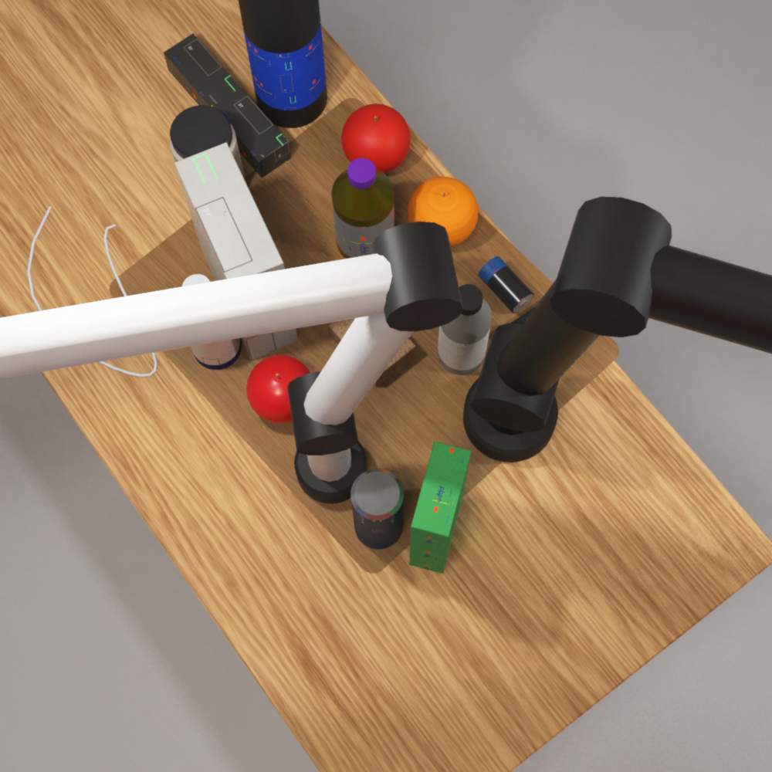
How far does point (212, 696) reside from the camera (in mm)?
2094

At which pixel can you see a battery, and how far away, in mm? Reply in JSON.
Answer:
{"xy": [506, 284], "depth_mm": 1466}

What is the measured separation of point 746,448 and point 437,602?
41.04 inches

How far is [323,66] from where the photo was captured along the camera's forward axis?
1.516 m

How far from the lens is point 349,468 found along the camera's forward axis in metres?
1.386

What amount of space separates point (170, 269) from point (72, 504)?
82.7 cm

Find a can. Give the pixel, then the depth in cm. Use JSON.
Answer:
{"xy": [377, 508], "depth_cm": 127.0}

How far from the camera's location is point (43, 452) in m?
2.241

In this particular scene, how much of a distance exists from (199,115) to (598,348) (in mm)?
523

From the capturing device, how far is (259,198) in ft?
5.064

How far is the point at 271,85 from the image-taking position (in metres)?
1.496

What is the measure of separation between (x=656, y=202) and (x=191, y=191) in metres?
1.306

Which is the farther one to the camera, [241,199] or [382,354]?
[241,199]

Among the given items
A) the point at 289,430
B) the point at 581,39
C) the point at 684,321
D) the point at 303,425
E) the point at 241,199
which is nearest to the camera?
the point at 684,321

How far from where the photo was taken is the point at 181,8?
5.385 ft

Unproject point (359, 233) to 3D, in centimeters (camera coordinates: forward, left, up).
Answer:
(143.5, 3.0, 17.0)

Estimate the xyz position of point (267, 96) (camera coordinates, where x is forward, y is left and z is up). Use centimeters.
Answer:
(152.4, 14.1, 34.4)

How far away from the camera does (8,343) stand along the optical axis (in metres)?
0.972
